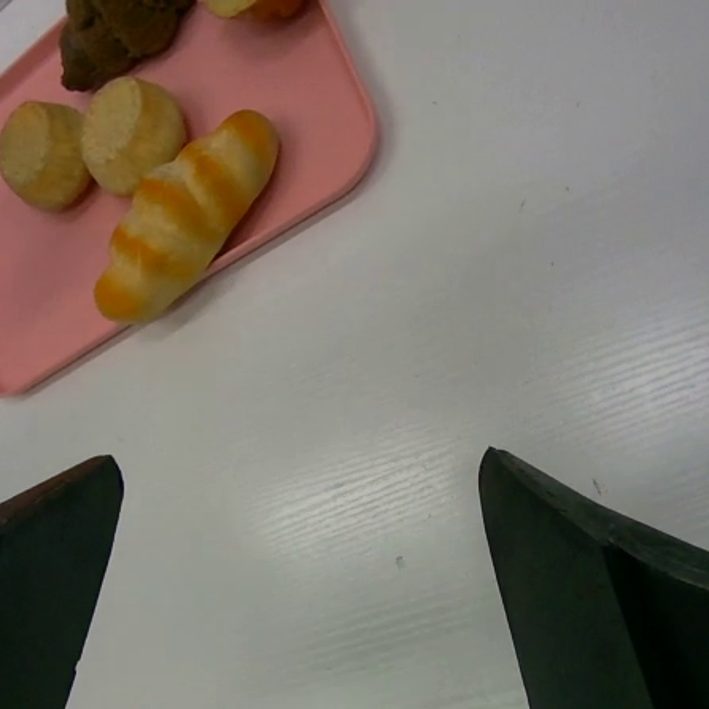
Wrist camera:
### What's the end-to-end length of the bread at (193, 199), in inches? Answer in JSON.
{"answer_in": 5.0}

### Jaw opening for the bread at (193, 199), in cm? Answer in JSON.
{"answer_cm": 5.1}

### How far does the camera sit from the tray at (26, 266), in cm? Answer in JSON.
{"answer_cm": 41.2}

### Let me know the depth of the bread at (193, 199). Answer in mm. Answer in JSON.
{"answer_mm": 310}

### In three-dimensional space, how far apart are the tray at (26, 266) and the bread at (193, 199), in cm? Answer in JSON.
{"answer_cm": 16.7}

